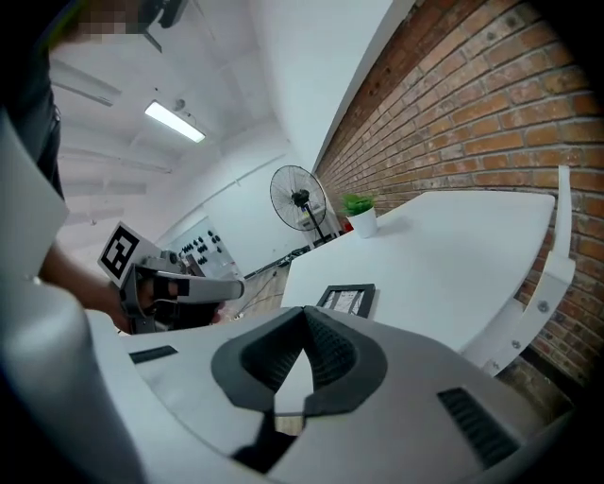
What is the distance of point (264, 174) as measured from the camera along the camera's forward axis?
9.662 feet

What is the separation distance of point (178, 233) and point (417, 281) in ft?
17.936

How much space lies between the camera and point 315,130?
127.2cm

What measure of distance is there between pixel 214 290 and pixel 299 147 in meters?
2.747

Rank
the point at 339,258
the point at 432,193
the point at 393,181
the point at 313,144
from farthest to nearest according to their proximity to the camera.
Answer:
the point at 313,144, the point at 393,181, the point at 432,193, the point at 339,258

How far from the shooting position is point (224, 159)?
9.244ft

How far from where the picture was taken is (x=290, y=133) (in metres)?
2.354

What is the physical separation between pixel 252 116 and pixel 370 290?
3759 millimetres

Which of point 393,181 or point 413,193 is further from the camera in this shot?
point 393,181

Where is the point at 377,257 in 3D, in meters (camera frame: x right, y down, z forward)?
(0.206, 0.051, 0.364)

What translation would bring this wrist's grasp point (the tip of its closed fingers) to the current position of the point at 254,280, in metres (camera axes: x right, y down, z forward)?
(-1.067, 0.881, 2.975)

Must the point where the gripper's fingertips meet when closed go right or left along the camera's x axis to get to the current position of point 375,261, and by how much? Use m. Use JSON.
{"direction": "right", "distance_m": 0.201}

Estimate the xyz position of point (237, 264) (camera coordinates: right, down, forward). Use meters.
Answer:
(-1.614, 0.631, 3.377)

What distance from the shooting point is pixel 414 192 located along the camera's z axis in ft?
2.248

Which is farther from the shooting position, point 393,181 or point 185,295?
point 393,181

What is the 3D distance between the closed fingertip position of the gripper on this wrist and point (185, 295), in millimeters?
123

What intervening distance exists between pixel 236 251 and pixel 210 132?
2.806 metres

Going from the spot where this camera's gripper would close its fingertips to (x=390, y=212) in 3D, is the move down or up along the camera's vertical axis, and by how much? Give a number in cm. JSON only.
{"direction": "up", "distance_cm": 18.0}

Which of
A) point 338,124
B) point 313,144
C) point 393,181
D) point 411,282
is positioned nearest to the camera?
point 411,282

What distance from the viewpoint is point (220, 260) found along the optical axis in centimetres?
441.8

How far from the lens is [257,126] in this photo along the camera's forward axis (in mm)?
2679

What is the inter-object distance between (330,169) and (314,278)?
6.105ft

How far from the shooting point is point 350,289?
0.293 meters

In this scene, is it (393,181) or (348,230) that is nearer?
(393,181)

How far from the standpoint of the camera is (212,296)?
141 millimetres

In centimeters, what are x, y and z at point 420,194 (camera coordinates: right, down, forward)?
(66.6, -25.1, 64.9)

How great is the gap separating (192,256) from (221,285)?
4408mm
